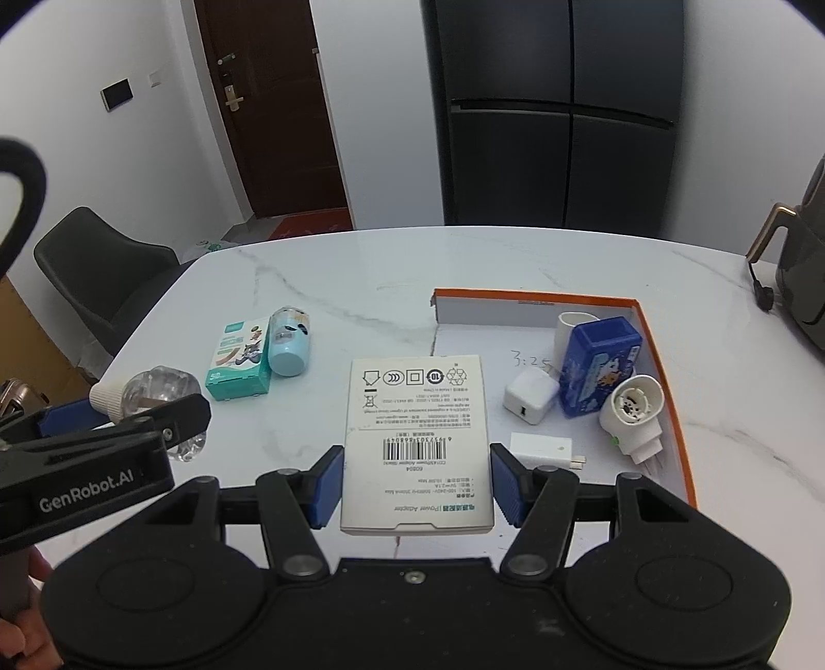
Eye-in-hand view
In the wrist camera image, does the white power adapter box @ (416, 438) need to be moved right or left to be at the flat white adapter?
Right.
Is the white power adapter box @ (416, 438) sitting left or right of the blue box @ (598, 371) in the photo?
Left.
Answer down or up: on screen, which way is the orange-rimmed tray @ (538, 342) from the flat white adapter?
Up.
